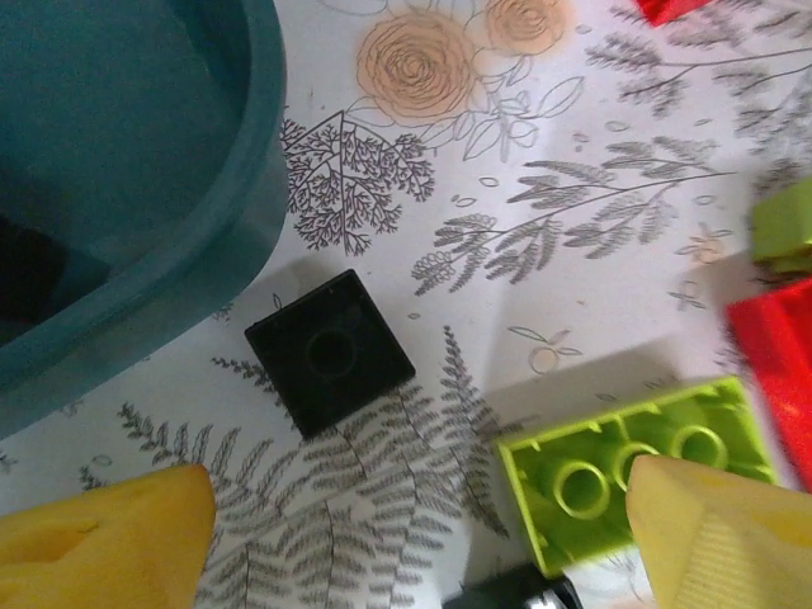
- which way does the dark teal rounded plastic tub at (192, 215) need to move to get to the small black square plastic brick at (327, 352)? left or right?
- Right
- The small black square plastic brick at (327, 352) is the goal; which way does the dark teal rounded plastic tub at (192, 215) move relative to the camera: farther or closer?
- Farther
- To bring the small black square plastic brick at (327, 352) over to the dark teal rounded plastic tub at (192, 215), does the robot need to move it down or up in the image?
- Up
